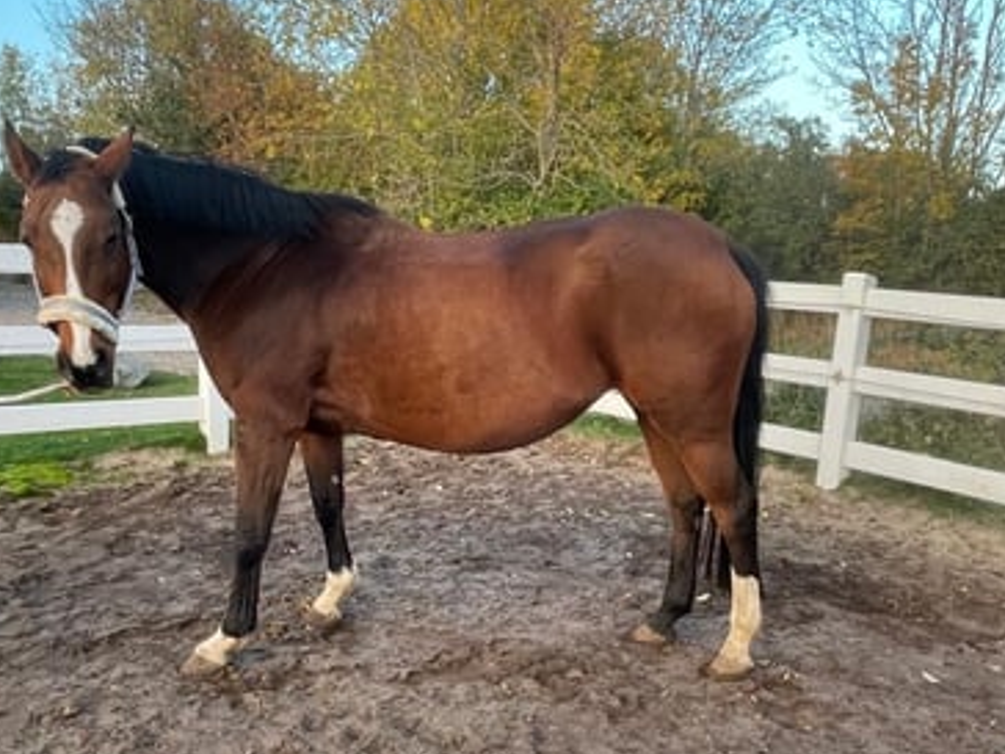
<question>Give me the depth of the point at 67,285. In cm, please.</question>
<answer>around 316.3 cm</answer>
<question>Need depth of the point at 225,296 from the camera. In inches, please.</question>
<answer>around 145.1 in</answer>
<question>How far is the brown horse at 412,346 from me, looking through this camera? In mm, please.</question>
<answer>around 3637 mm</answer>
